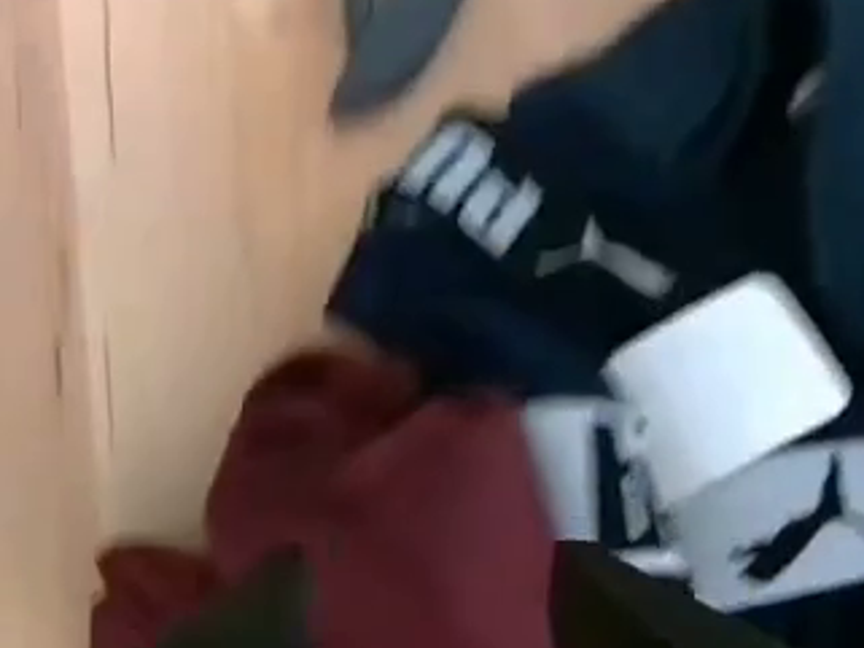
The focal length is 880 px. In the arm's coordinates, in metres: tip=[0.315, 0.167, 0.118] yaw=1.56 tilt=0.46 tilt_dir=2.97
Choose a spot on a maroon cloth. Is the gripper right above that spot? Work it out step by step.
Maroon cloth: at (372, 579)
Going straight down, the gripper lands at: (420, 575)
Offset right in the picture ≈ -0.008 m
Offset up in the picture ≈ -0.001 m
Picture right, in the arm's axes = (cos(yaw), sin(yaw)) = (cos(1.56), sin(1.56)) = (0.011, 1.000)
Picture up, in the arm's axes = (-sin(yaw), cos(yaw)) = (-1.000, 0.011)
Move = offset right · picture right + offset up · picture up = -0.008 · (0.011, 1.000) + (-0.001) · (-1.000, 0.011) = (0.001, -0.008) m
Target = tip + move = (0.315, 0.167) + (0.001, -0.008) = (0.316, 0.159) m
Length of the move = √(0.001² + (-0.008)²) = 0.008 m
Lined up (within 0.02 m)? 0.008 < 0.02, so yes
